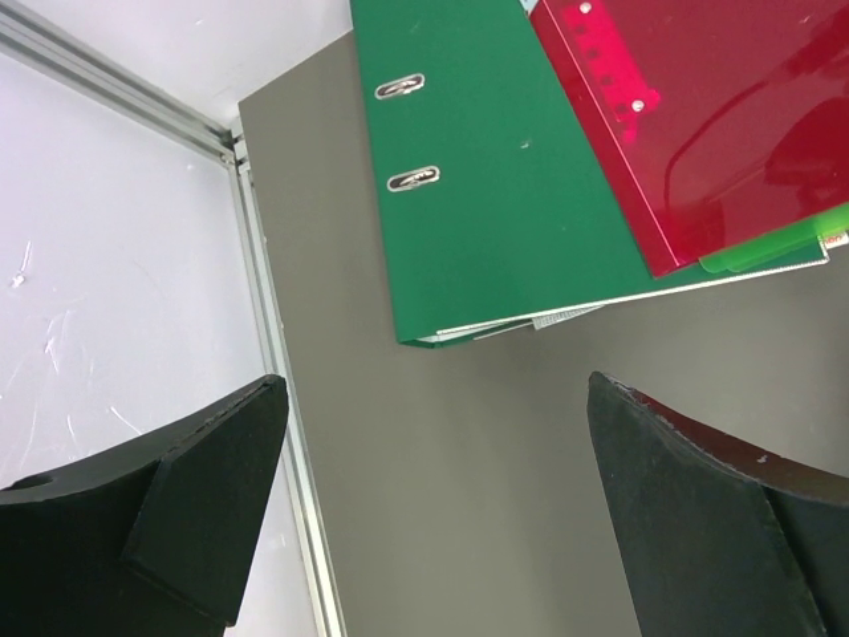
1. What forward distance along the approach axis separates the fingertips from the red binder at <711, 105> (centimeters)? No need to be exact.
24
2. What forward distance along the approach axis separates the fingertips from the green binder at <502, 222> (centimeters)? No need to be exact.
20
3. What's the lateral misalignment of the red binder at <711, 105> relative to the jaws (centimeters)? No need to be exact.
right: 18
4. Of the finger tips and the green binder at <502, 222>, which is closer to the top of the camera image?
the green binder at <502, 222>
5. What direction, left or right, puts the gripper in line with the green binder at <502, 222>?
right
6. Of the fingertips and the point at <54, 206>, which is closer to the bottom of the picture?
the fingertips
